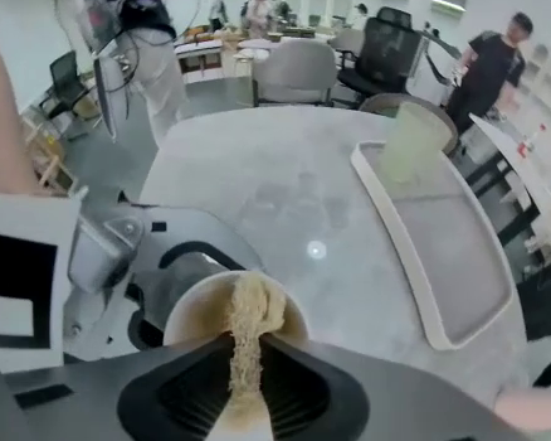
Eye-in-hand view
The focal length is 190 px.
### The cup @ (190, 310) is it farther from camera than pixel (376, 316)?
no

